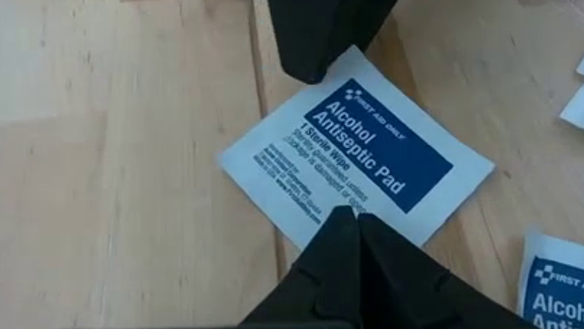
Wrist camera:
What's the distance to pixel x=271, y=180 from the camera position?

4.9in.

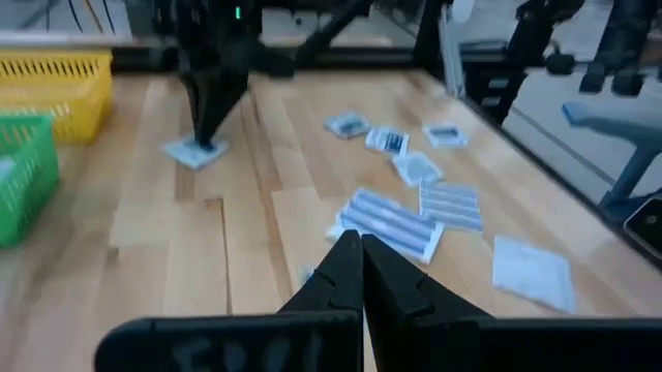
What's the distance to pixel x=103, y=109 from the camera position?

14.9in.

